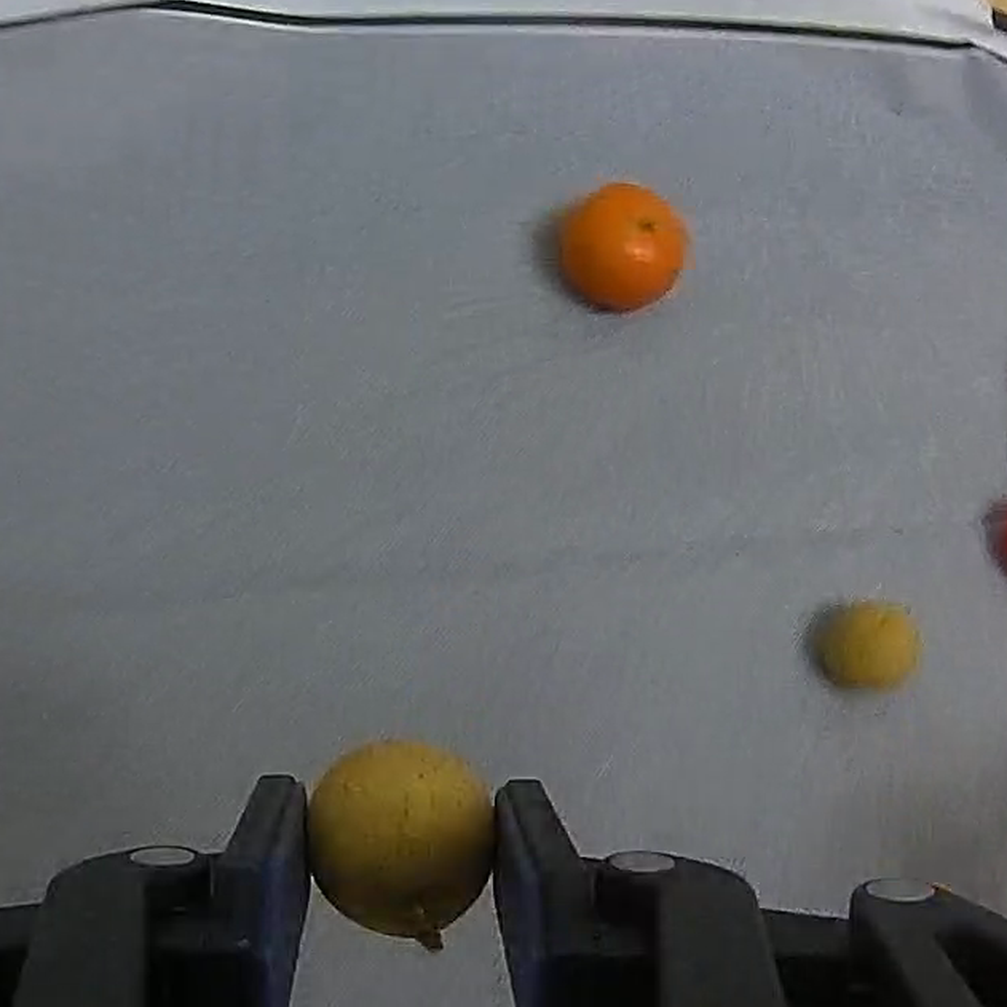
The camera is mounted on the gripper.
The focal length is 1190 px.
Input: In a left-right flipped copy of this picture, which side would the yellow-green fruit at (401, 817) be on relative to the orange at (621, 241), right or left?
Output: Right
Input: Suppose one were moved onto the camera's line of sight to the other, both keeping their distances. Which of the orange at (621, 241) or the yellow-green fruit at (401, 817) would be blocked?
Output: The orange
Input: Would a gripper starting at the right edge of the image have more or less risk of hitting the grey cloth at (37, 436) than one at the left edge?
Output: Less
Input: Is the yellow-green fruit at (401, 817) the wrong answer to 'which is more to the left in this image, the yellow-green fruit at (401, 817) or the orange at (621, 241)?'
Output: No
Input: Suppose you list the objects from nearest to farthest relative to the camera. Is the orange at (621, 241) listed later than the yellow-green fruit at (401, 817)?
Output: Yes
